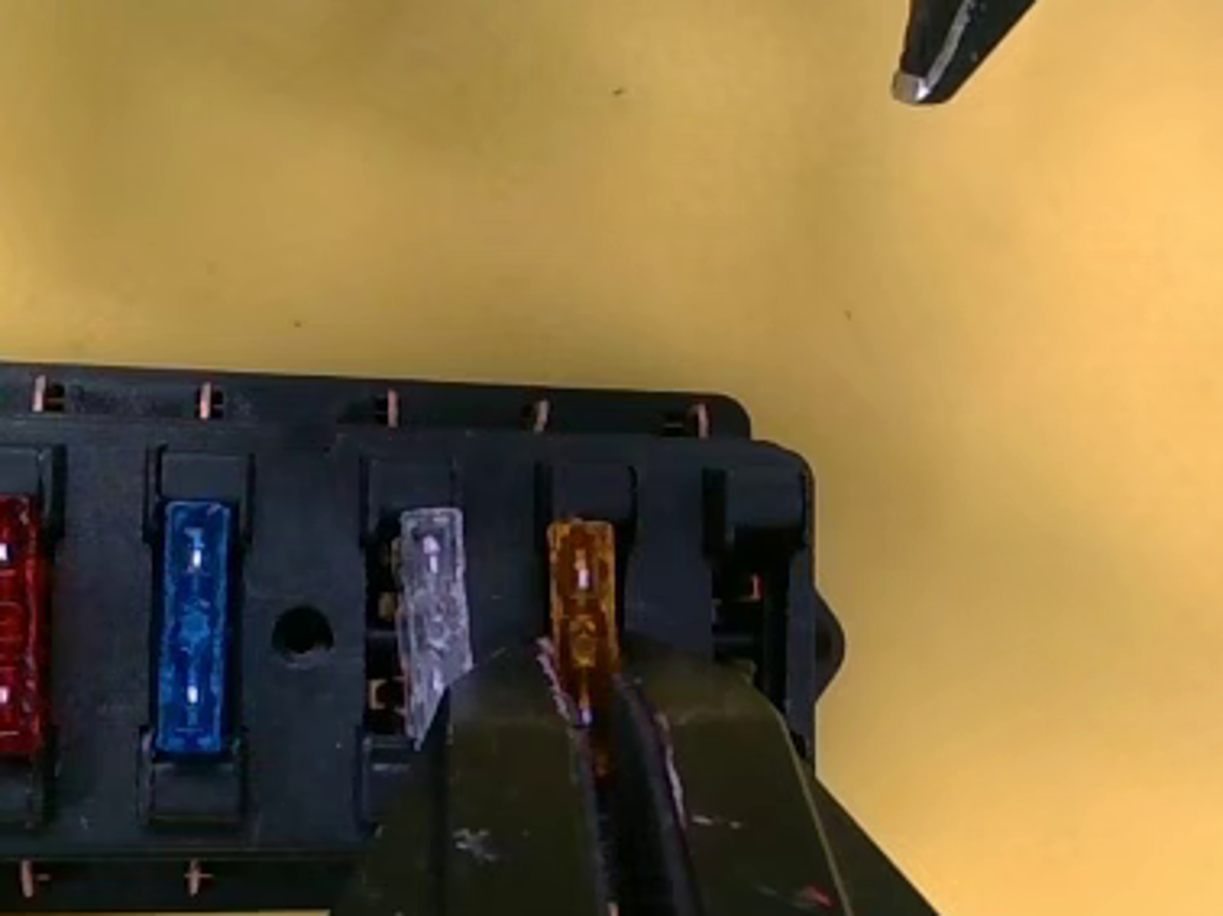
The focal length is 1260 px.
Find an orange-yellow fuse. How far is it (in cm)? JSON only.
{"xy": [580, 587], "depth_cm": 10.2}
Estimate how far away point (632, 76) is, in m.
0.14
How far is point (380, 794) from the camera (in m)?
0.10
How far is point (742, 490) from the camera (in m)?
0.11
